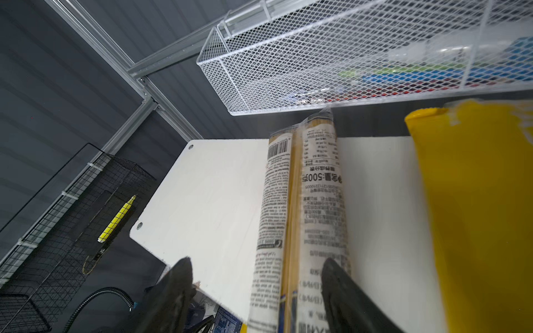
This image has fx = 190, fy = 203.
Along the hand's own axes, what displacement gets it to the long yellow bag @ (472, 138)? (in centimeters) No need to be exact.
Answer:
15 right; 5 up; 6 forward
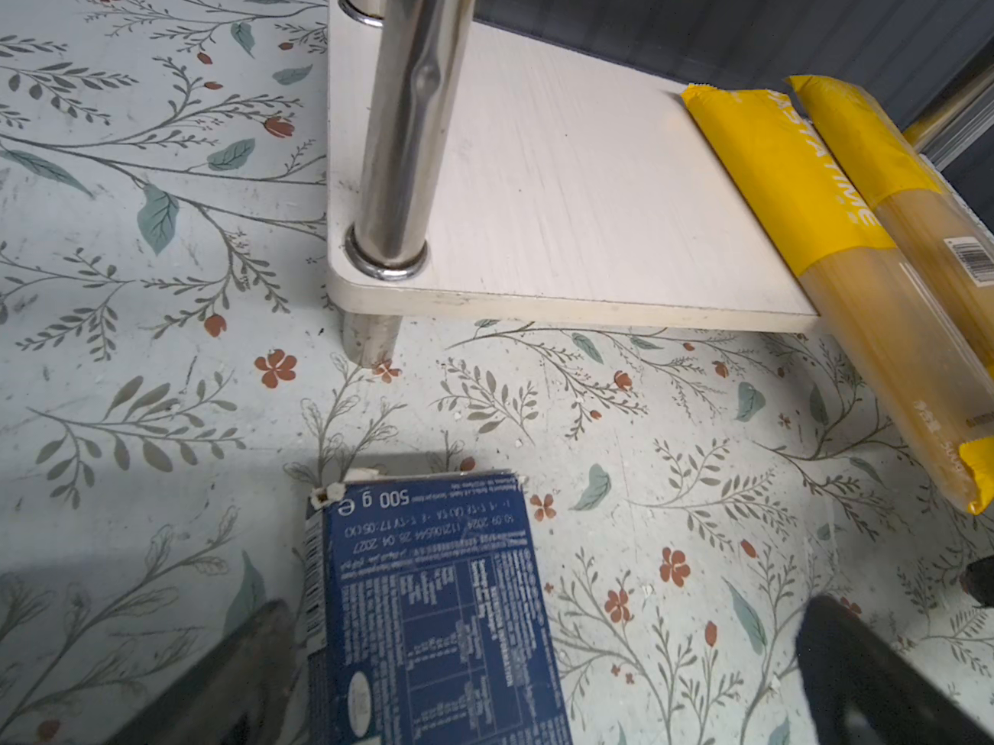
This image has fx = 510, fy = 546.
Along the hand's own axes, what displacement gets it to the narrow blue box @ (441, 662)? (in centimeters) No need to be exact.
Answer:
3 left; 7 down; 3 forward
